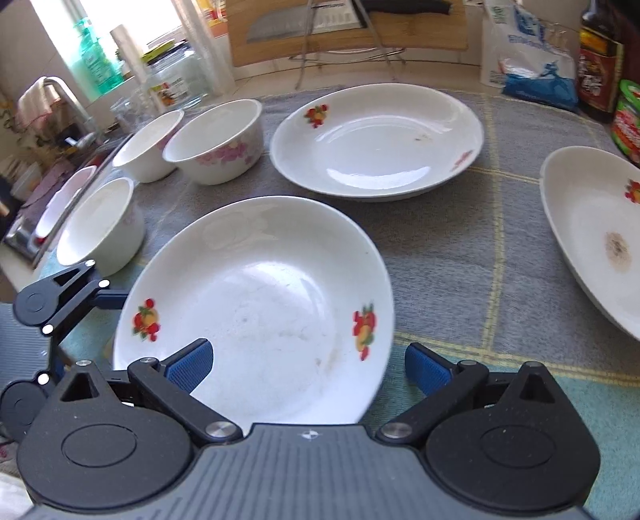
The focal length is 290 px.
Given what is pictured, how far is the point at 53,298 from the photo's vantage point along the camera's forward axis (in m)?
0.161

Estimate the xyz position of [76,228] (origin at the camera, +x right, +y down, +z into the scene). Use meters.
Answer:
(-0.259, -0.050, 0.255)

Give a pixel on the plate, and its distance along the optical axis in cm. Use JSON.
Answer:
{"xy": [256, 304], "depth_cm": 18.9}

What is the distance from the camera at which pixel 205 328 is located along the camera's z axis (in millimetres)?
189

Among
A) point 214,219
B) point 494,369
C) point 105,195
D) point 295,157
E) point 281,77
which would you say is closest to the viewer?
point 494,369

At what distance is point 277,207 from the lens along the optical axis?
0.197m

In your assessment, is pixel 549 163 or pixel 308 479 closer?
pixel 308 479

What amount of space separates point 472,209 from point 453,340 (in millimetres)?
101

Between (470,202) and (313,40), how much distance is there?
0.319 m

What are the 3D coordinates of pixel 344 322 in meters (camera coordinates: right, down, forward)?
(0.020, 0.027, 0.164)

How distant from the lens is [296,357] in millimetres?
163

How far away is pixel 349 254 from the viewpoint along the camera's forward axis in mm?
168

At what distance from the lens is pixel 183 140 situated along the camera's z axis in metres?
0.283

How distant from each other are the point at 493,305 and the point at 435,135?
16.6 cm

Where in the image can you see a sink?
[24,236]

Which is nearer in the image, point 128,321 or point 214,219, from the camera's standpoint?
point 128,321

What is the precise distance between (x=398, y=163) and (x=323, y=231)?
107 mm

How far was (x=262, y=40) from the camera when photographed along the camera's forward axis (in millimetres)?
341

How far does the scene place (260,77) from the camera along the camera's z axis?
1.533ft
